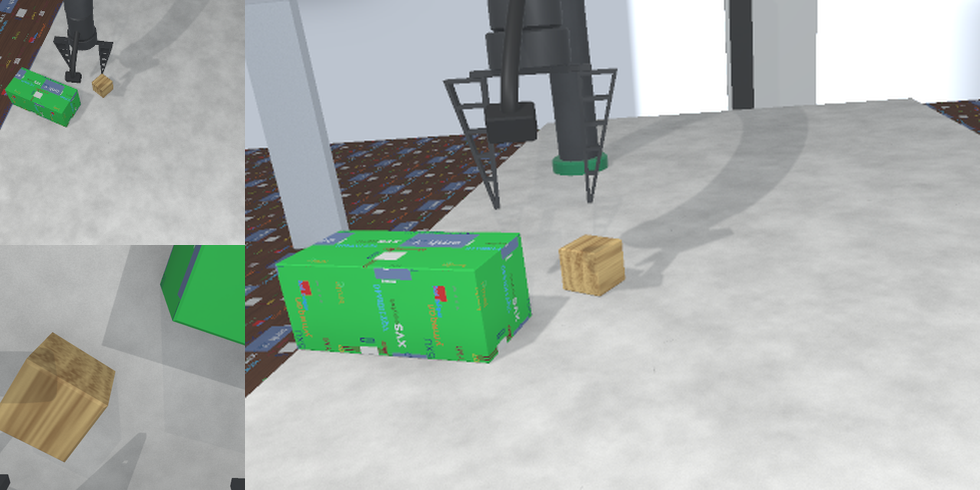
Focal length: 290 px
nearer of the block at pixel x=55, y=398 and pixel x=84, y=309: the block at pixel x=55, y=398
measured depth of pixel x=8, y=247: 16 cm
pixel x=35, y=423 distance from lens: 15 cm
